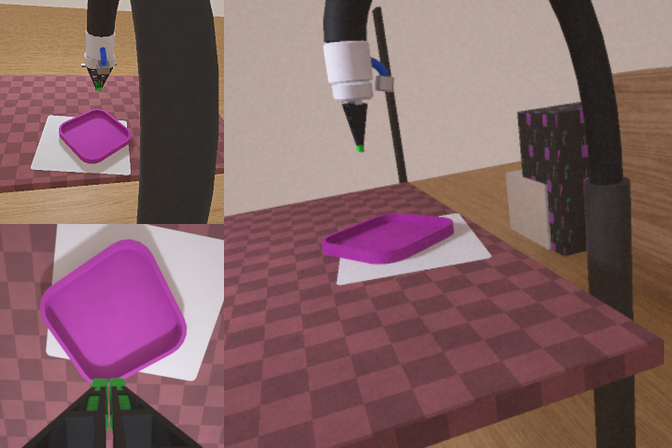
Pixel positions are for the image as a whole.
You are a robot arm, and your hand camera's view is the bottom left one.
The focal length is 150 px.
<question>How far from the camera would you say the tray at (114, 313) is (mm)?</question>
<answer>Approx. 240 mm.</answer>
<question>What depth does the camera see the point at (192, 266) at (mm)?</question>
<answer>Approx. 227 mm.</answer>
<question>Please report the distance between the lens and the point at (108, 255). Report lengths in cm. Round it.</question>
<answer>Approx. 21 cm.</answer>
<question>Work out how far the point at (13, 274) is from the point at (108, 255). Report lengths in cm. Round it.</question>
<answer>Approx. 15 cm.</answer>
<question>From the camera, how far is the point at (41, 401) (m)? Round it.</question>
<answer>Approx. 0.28 m.</answer>
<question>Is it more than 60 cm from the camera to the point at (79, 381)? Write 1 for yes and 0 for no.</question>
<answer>0</answer>
